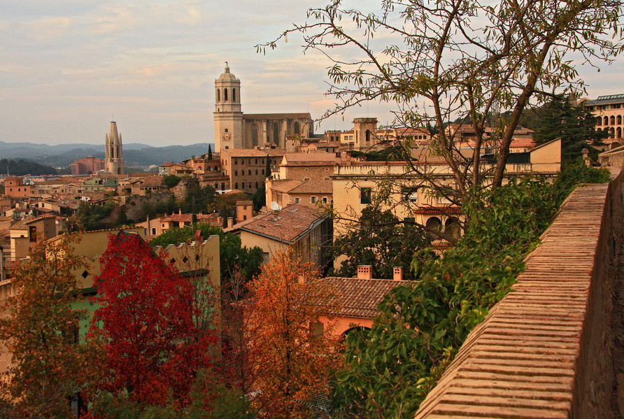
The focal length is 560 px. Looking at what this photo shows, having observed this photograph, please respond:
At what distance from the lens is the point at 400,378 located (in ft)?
11.8

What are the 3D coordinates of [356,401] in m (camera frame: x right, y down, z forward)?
(0.35, 1.51, 4.42)

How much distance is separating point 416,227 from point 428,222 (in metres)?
17.6

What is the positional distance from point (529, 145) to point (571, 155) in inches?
270

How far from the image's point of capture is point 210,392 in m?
8.82

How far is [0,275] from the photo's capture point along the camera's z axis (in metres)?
14.1

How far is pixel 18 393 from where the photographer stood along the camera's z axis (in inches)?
294

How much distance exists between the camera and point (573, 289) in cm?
282

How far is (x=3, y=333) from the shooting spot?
8181 mm

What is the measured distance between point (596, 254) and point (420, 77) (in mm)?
2886

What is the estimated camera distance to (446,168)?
23617 millimetres

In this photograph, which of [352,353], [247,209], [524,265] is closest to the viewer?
[524,265]

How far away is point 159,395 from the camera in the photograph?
9630 millimetres

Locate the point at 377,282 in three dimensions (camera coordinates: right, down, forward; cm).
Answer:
(197, 219, 1694)

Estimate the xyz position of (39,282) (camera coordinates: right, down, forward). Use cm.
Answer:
(-417, 111, 868)

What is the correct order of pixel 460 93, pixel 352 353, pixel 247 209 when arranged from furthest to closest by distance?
pixel 247 209 → pixel 460 93 → pixel 352 353

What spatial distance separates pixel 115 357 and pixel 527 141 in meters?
37.1

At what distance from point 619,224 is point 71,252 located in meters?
9.99

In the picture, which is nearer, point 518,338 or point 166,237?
point 518,338

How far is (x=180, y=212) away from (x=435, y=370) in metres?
72.6

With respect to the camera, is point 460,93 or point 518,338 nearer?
point 518,338

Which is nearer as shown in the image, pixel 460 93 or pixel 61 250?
pixel 460 93

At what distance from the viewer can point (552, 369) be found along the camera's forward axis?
1958 mm
